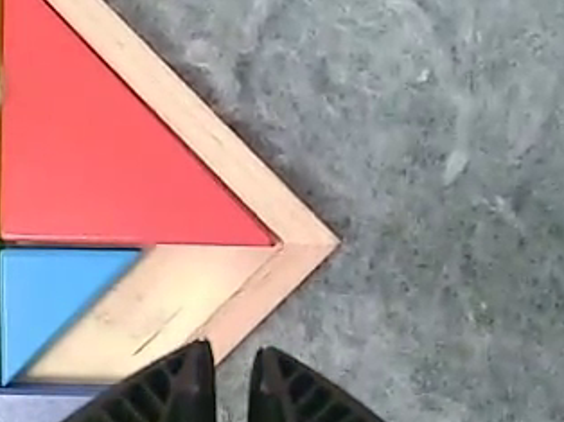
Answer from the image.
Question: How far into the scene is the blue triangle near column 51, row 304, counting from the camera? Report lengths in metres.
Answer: 0.202 m.

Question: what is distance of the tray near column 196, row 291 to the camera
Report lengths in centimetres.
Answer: 20.8 cm.

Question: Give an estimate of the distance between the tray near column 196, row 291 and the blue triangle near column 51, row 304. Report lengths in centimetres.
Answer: 3.6 cm.

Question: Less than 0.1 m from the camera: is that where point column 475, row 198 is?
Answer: No.

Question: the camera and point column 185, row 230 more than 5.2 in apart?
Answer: Yes.

